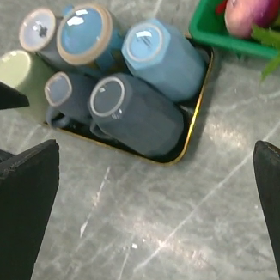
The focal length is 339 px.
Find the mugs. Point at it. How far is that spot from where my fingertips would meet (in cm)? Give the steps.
Where the fingertips would meet: pixel (155, 149), depth ≈ 14.9 cm
Mugs: pixel (144, 118), depth ≈ 39.0 cm
Ahead = object depth − fingertip depth = 39.0 − 14.9 = 24.1 cm
Right of the fingertips ≈ -2.1 cm
Down from the fingertips ≈ -0.5 cm
Straight-line distance = √(ahead² + right² + down²) = √(24.1² + (-2.1)² + (-0.5)²) = 24.2 cm
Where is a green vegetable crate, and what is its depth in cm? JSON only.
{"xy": [206, 29], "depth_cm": 44.1}
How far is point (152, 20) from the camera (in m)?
0.394
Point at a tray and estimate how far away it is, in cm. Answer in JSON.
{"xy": [202, 95], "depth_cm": 44.2}
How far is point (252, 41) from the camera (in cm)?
42.9
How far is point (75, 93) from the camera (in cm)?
44.7
